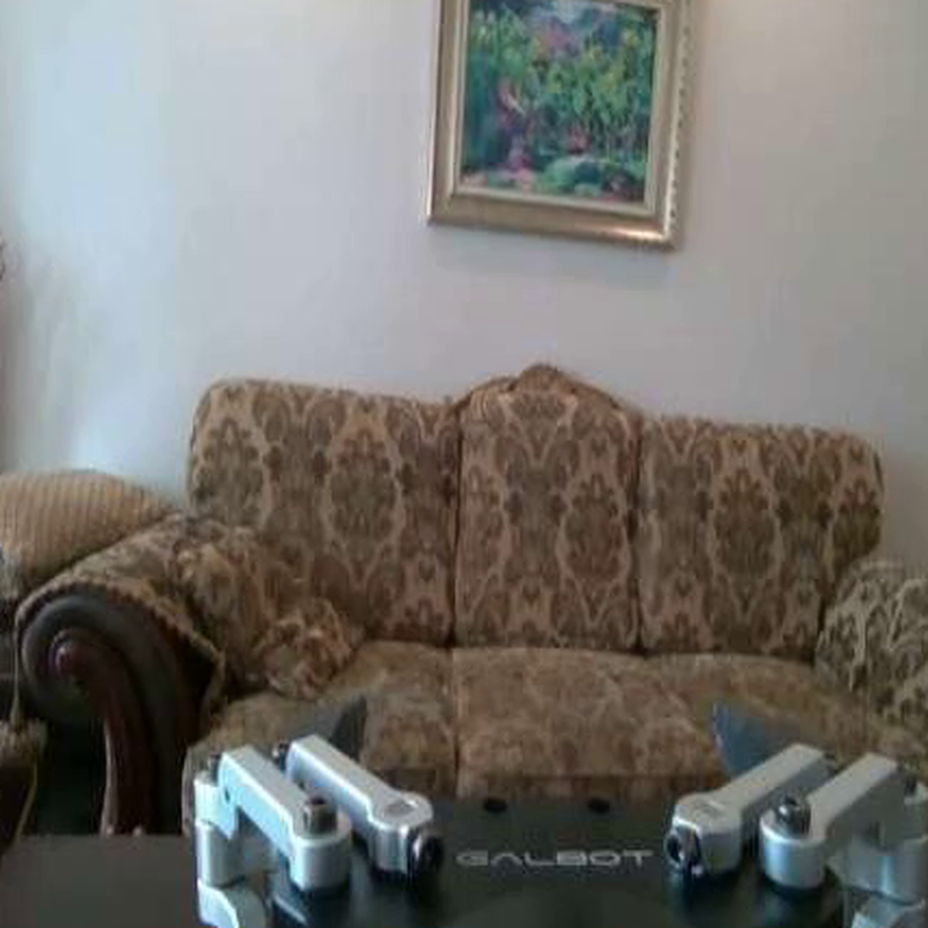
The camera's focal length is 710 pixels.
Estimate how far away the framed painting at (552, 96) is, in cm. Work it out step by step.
Real size ≈ 77.3 cm
Endpoints: (439, 90), (682, 104)
Apparent size = sqrt((682 - 439)^2 + (104 - 90)^2) = 243 px
Depth = focal length * real size / apparent size = 710 * 77.3 / 243 = 225.9 cm
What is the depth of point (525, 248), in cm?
226.9
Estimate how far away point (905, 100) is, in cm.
234.8
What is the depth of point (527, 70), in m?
2.207
